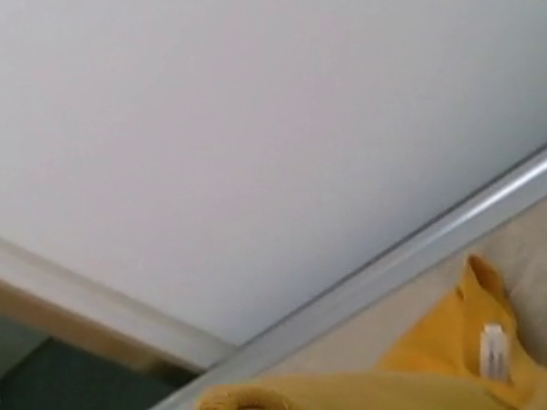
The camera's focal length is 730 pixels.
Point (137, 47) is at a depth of 55.6 cm.
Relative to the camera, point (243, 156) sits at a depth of 64.2 cm.
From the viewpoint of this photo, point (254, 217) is 70.0 cm away.
